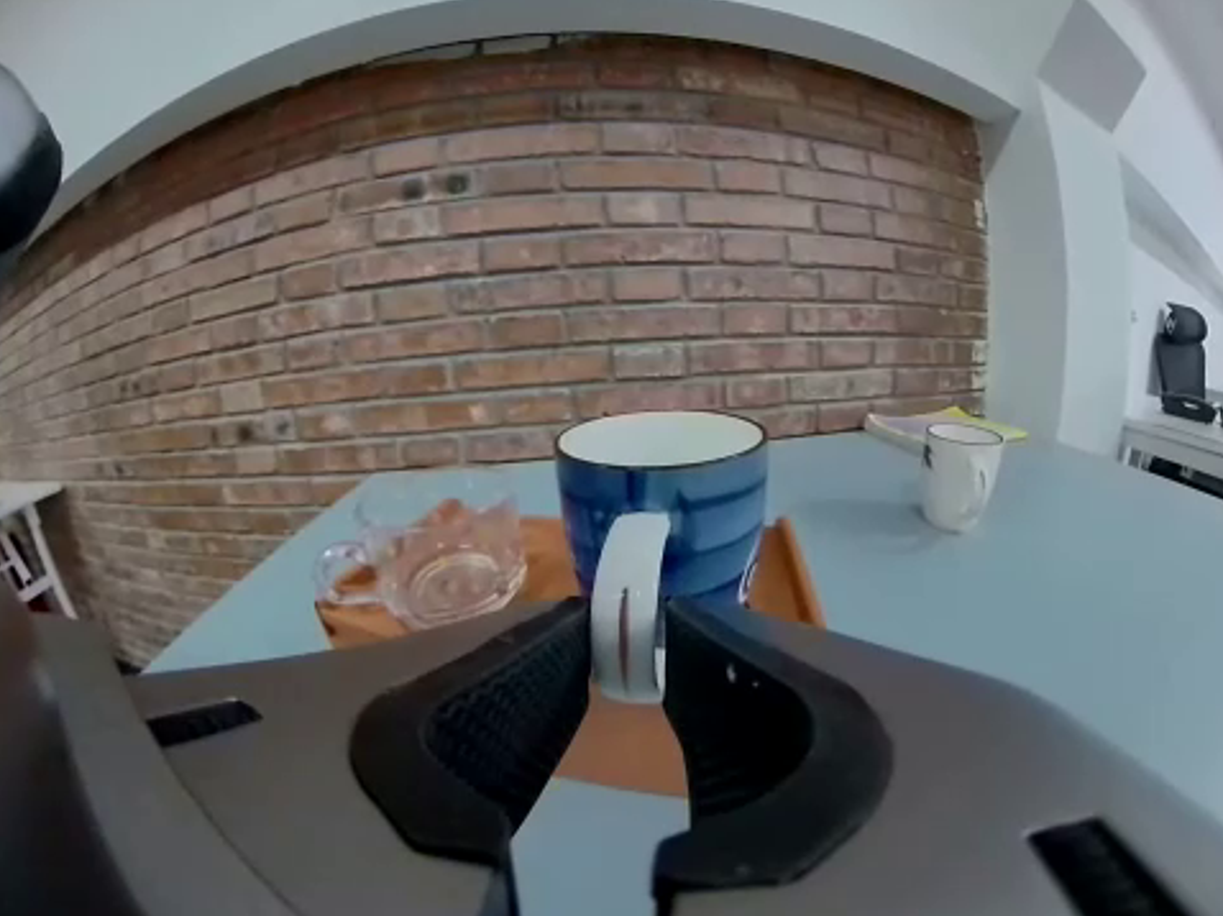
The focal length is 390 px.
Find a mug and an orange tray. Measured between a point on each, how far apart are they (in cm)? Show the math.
Mug: at (661, 492), depth ≈ 10.7 cm
Orange tray: at (628, 745), depth ≈ 12.9 cm
Gap across the image ≈ 11.3 cm
Depth gap = 12.9 − 10.7 = 2.2 cm
Total distance = √(gap across the image² + depth gap²) = √(11.3² + 2.2²) = 11.5 cm
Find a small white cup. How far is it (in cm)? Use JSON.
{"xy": [963, 456], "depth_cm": 27.8}
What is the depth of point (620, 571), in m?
0.084
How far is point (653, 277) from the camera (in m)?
0.561
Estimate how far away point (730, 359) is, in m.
0.598
